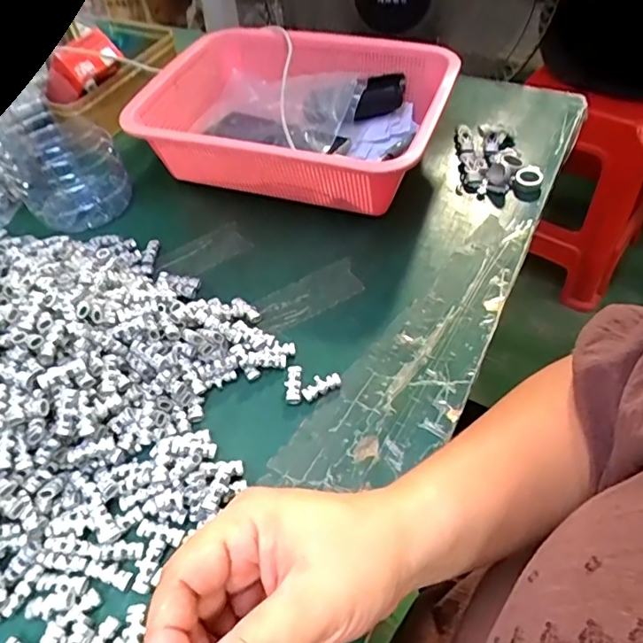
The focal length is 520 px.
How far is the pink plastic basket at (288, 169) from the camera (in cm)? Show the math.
Edges: (141, 89), (429, 142)
Physical span ≈ 31.0 cm
Span in pixels = √((429 − 141)² + (142 − 89)²) = 293 px
Distance = focal length × physical span ÷ span in pixels = 520 × 31.0 ÷ 293 = 55.0 cm
